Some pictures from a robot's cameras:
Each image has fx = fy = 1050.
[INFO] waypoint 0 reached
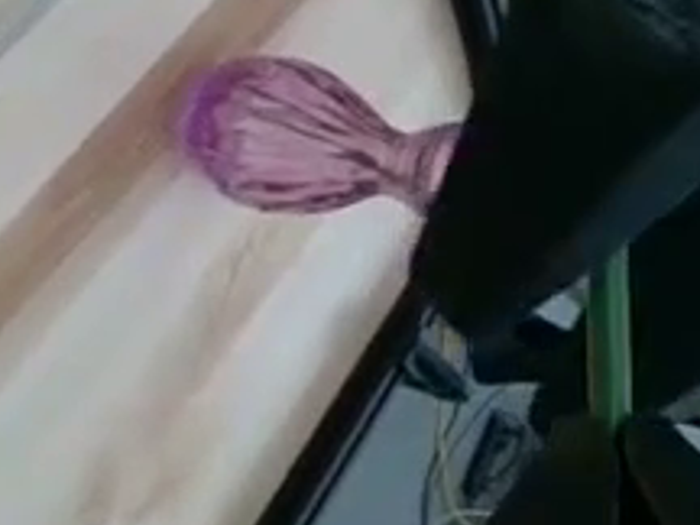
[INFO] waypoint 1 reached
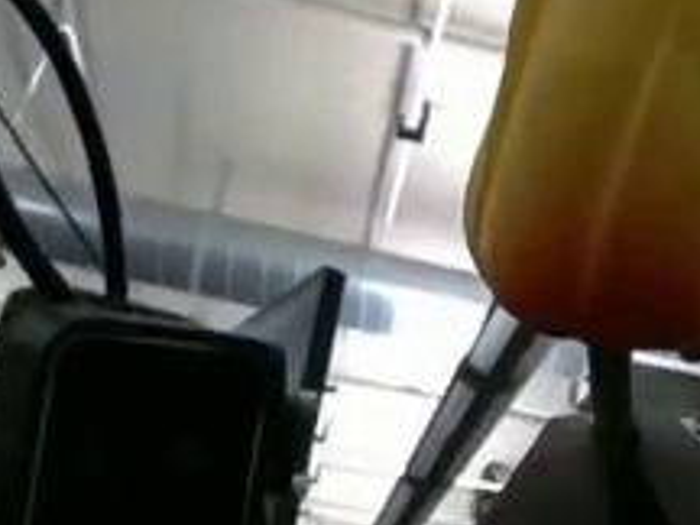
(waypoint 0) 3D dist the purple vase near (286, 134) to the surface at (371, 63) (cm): 13.5
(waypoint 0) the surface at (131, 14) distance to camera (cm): 38.5
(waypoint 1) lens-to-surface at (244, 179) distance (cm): 383.7
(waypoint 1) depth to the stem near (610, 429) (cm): 9.6
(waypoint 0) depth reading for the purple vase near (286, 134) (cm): 39.5
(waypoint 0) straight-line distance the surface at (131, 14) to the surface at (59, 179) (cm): 6.3
